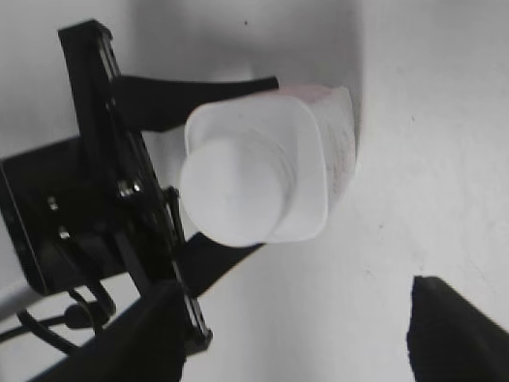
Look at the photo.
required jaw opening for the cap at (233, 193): 0.038m
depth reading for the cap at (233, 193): 0.158m
